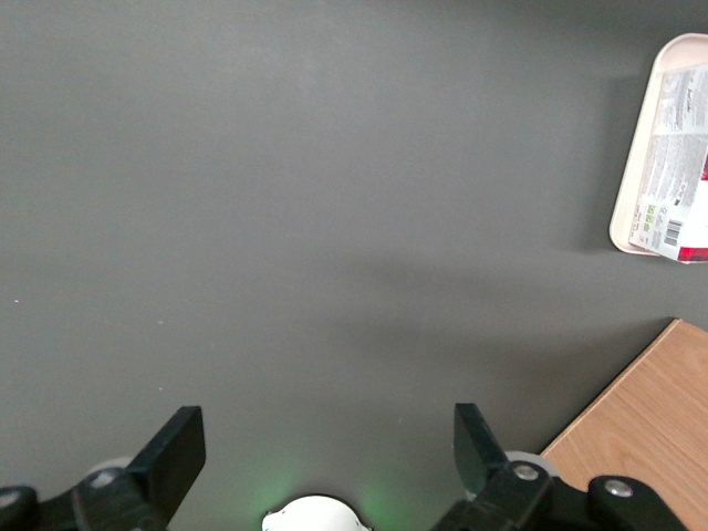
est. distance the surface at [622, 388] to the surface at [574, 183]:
12 in
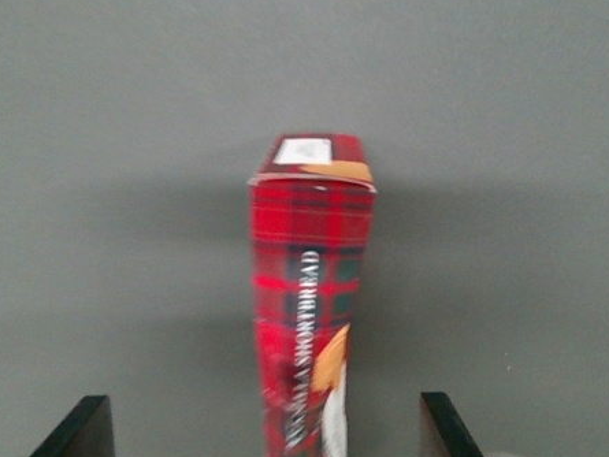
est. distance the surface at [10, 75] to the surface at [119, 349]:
6 in
